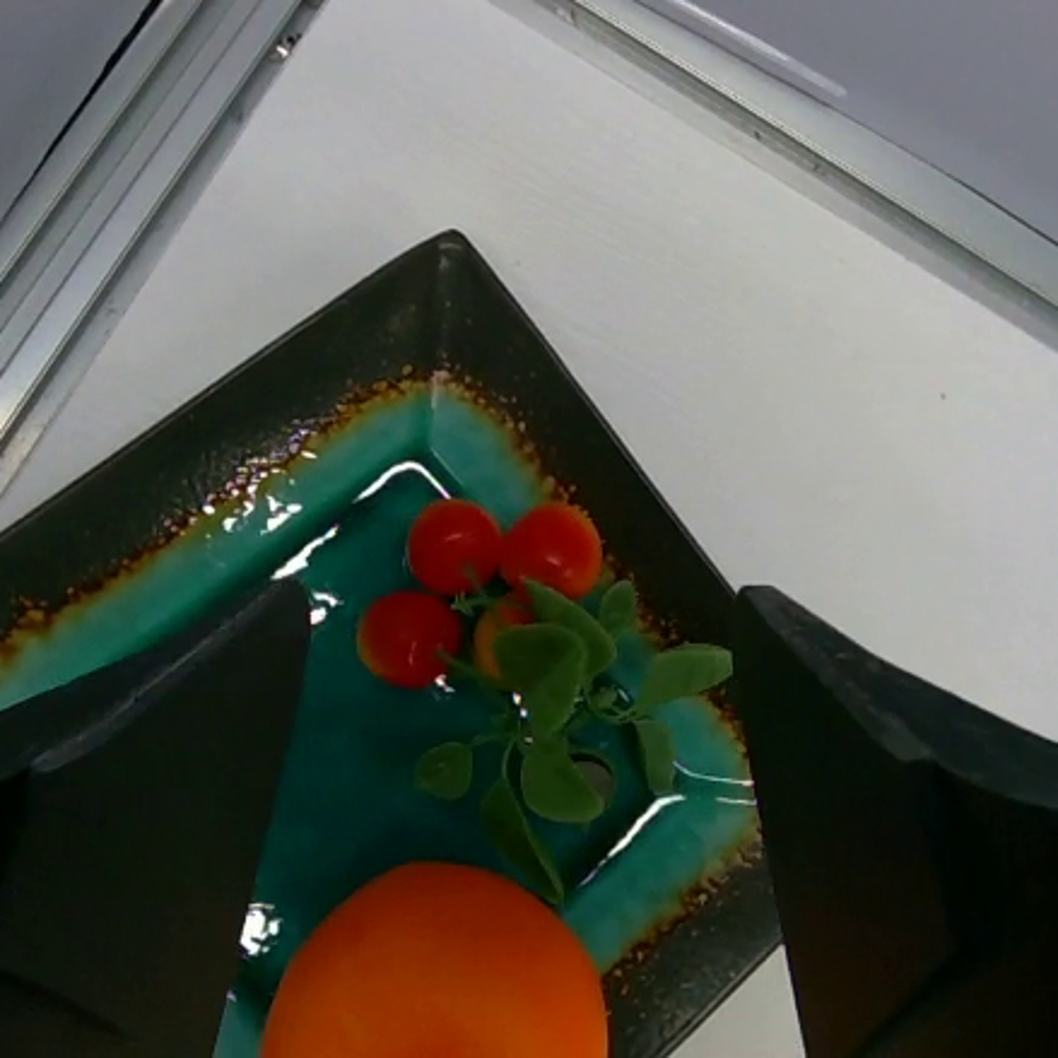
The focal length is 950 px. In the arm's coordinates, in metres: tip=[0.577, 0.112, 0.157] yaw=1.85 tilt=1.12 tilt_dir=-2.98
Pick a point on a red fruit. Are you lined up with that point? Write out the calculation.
Red fruit: pixel (406, 630)
Spot straight below the gripper: (442, 627)
Gap right in the image: about -0.009 m
Gap up in the image: about 0.000 m
Image right, in the arm's axes = (cos(yaw), sin(yaw)) = (cos(1.85), sin(1.85)) = (-0.276, 0.961)
Image up, in the arm's axes = (-sin(yaw), cos(yaw)) = (-0.961, -0.276)
Move = gap right * image right + gap up * image up = -0.009 * (-0.276, 0.961) + 0.000 * (-0.961, -0.276) = (0.002, -0.009) m
Target = tip + move = (0.577, 0.112) + (0.002, -0.009) = (0.579, 0.103) m
Length of the move = sqrt(0.002^2 + (-0.009)^2) = 0.009 m
Lined up (within 0.02 m)? 0.009 < 0.02, so yes
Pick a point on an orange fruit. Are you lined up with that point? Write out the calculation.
Orange fruit: pixel (444, 962)
Spot straight below the gripper: (442, 627)
Gap right in the image: about -0.002 m
Gap up in the image: about -0.074 m
Image right, in the arm's axes = (cos(yaw), sin(yaw)) = (cos(1.85), sin(1.85)) = (-0.276, 0.961)
Image up, in the arm's axes = (-sin(yaw), cos(yaw)) = (-0.961, -0.276)
Move = gap right * image right + gap up * image up = -0.002 * (-0.276, 0.961) + (-0.074) * (-0.961, -0.276) = (0.072, 0.019) m
Target = tip + move = (0.577, 0.112) + (0.072, 0.019) = (0.649, 0.131) m
Length of the move = sqrt(0.072^2 + 0.019^2) = 0.074 m
Lined up (within 0.02 m)? 0.074 >= 0.02, so no
